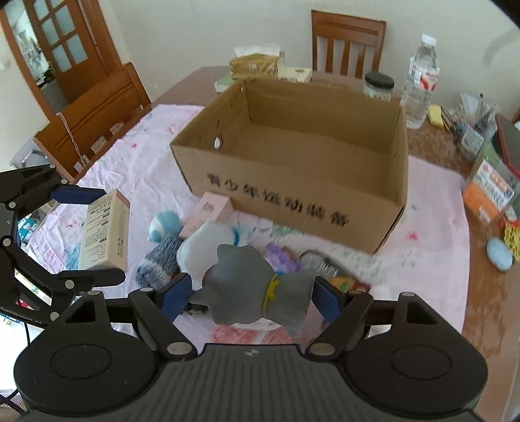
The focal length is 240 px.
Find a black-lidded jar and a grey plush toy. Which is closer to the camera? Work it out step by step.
Black-lidded jar: at (379, 85), depth ≈ 41.1 cm
Grey plush toy: at (253, 289), depth ≈ 12.7 cm
Depths: 12.7 < 41.1
Closer: grey plush toy
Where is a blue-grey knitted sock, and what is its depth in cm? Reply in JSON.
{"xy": [159, 263], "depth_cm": 26.4}
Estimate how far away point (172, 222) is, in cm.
30.7
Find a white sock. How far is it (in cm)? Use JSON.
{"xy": [208, 247], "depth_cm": 25.9}
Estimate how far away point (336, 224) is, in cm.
27.0
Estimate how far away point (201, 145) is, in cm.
35.6
